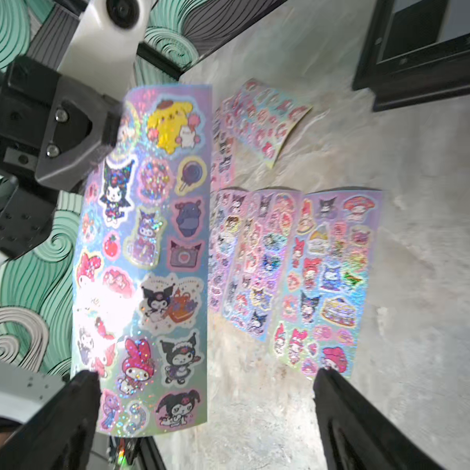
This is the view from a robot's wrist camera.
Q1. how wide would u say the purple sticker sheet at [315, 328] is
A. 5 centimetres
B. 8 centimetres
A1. B. 8 centimetres

